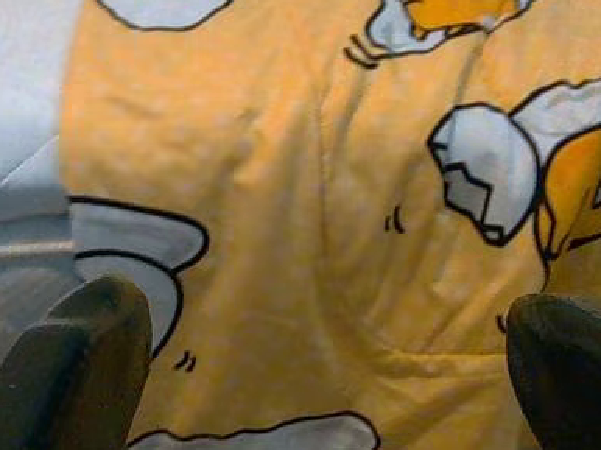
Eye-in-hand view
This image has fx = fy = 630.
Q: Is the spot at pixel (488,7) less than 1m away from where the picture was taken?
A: yes
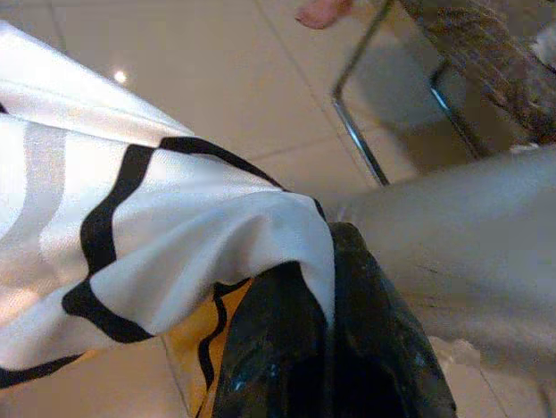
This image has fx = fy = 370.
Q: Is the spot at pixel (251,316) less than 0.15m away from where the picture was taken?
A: yes
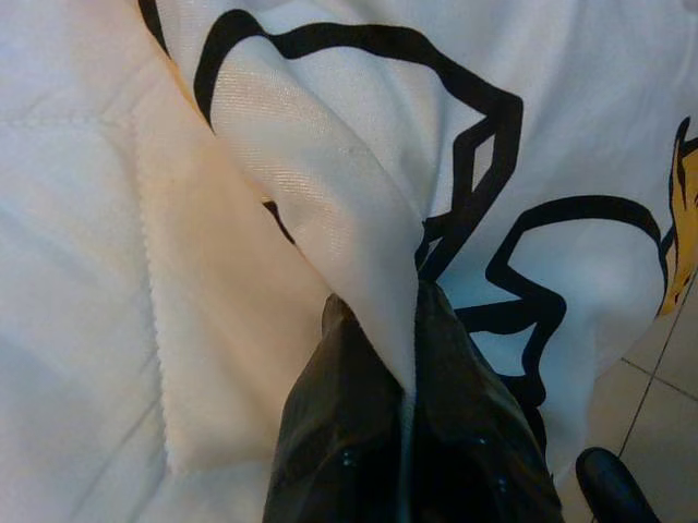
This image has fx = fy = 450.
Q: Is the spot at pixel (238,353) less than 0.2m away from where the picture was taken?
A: yes
